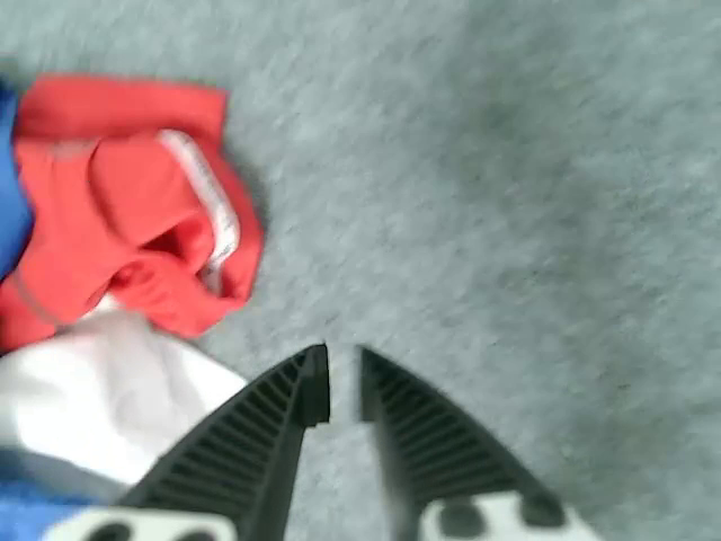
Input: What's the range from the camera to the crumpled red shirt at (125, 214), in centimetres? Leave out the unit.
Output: 22.0
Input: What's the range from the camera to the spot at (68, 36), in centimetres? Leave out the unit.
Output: 27.2
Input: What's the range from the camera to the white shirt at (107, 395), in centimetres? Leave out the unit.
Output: 23.0
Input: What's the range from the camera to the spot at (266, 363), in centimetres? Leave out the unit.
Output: 27.3
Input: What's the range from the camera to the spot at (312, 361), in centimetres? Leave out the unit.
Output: 12.2
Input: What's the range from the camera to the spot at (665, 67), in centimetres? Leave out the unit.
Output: 24.4
